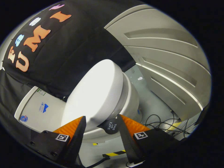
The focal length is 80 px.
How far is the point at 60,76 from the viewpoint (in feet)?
3.243

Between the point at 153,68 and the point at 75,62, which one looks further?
the point at 75,62

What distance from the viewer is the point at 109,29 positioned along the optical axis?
251mm

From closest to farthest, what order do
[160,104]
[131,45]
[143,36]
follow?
[143,36], [131,45], [160,104]

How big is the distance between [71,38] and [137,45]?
872mm

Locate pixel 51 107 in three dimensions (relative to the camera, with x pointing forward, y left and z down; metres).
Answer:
(0.382, 0.429, 0.194)

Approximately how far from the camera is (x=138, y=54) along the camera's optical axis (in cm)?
30.8

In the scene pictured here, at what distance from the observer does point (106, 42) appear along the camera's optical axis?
0.871 m

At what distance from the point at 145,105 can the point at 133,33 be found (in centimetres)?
50.3

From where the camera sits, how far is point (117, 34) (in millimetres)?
261

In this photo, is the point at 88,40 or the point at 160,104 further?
the point at 88,40

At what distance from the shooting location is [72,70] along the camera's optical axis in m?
1.005

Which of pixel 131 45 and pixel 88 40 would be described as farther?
pixel 88 40

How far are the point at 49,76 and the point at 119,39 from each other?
1227 mm

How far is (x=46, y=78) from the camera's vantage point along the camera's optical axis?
0.900 m

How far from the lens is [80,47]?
809 mm

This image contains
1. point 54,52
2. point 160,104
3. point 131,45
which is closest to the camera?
point 131,45

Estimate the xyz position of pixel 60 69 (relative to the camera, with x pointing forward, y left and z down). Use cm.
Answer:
(91.5, 75.5, -25.6)

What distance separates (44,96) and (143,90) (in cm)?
80.3

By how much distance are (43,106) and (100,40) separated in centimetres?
103.3

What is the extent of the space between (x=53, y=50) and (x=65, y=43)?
215 millimetres

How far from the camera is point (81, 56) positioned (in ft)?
2.952

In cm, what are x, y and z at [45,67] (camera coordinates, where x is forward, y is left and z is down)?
(78.0, 98.5, -29.5)
